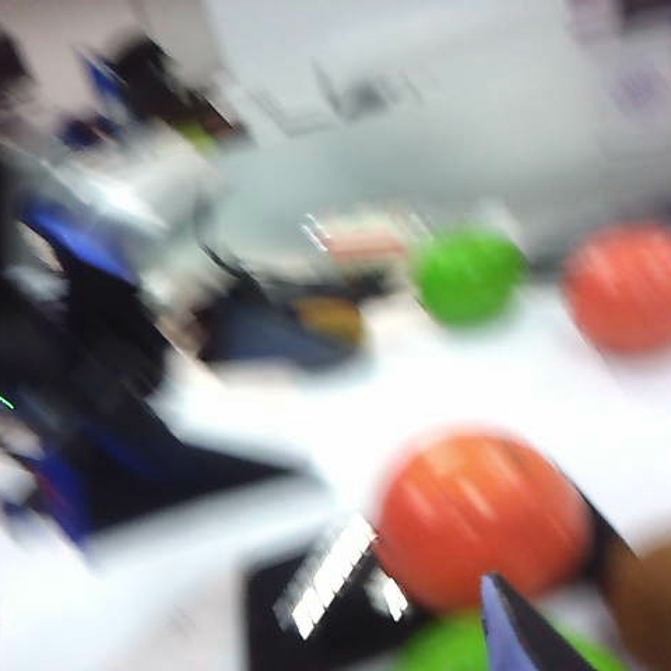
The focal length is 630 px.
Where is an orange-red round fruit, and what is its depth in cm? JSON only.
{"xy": [475, 506], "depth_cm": 22.2}
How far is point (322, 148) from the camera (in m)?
0.680
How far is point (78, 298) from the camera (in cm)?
25.6
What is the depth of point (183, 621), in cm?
32.8
